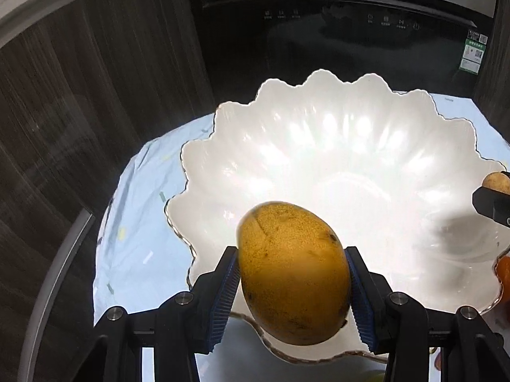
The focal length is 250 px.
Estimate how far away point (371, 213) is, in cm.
21.7
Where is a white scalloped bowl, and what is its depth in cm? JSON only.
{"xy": [370, 158], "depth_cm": 25.8}
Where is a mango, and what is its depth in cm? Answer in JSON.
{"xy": [292, 260], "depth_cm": 8.9}
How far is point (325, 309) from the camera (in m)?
0.08
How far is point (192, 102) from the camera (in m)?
0.55
